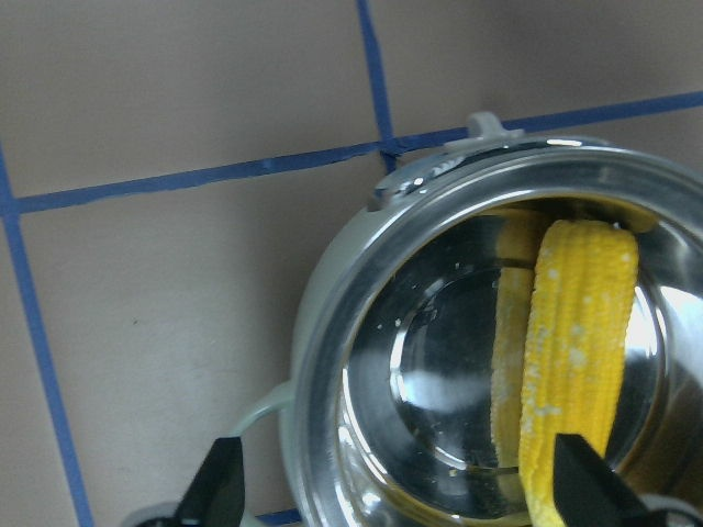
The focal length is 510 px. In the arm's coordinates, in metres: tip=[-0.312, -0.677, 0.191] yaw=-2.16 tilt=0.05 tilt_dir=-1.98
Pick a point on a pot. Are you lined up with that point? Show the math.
Pot: at (385, 401)
Where the gripper would land: (364, 344)
Offset right in the picture ≈ 0.012 m
Offset up in the picture ≈ -0.036 m
Picture right, in the arm's axes = (cos(yaw), sin(yaw)) = (cos(-2.16), sin(-2.16)) = (-0.556, -0.831)
Picture up, in the arm's axes = (-sin(yaw), cos(yaw)) = (0.831, -0.556)
Move = offset right · picture right + offset up · picture up = 0.012 · (-0.556, -0.831) + (-0.036) · (0.831, -0.556) = (-0.037, 0.010) m
Goal = tip + move = (-0.312, -0.677) + (-0.037, 0.010) = (-0.349, -0.667) m
Length of the move = √((-0.037)² + 0.010²) = 0.038 m
Lined up (within 0.02 m)? 0.038 ≥ 0.02, so no
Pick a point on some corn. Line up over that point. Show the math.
Corn: at (587, 260)
Where the gripper would land: (364, 344)
Offset right in the picture ≈ 0.111 m
Offset up in the picture ≈ 0.049 m
Picture right, in the arm's axes = (cos(yaw), sin(yaw)) = (cos(-2.16), sin(-2.16)) = (-0.556, -0.831)
Picture up, in the arm's axes = (-sin(yaw), cos(yaw)) = (0.831, -0.556)
Move = offset right · picture right + offset up · picture up = 0.111 · (-0.556, -0.831) + 0.049 · (0.831, -0.556) = (-0.021, -0.119) m
Goal = tip + move = (-0.312, -0.677) + (-0.021, -0.119) = (-0.333, -0.796) m
Length of the move = √((-0.021)² + (-0.119)²) = 0.121 m
Lined up to begin with (within 0.02 m)? 0.121 ≥ 0.02, so no
